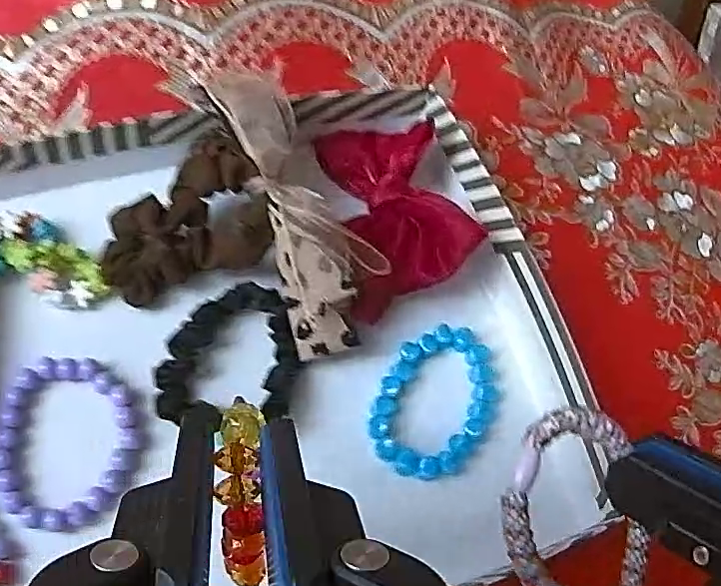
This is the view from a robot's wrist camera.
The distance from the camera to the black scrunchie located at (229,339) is 25.9 centimeters.
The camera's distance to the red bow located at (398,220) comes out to 28.1 centimeters.
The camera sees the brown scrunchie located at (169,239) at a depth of 25.4 centimeters.
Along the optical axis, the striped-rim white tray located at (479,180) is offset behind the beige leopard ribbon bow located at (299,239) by 4.6 centimeters.
